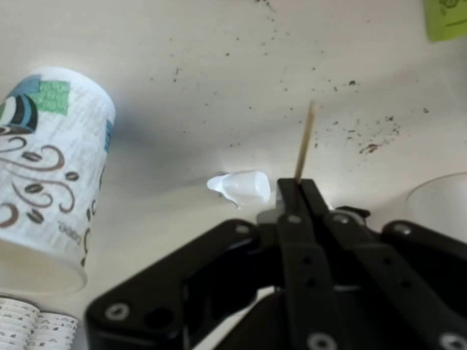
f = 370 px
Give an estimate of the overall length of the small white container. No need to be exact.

0.04 m

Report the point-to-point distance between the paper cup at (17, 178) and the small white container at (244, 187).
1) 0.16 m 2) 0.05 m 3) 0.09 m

1)

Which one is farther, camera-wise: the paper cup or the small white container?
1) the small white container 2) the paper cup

1)

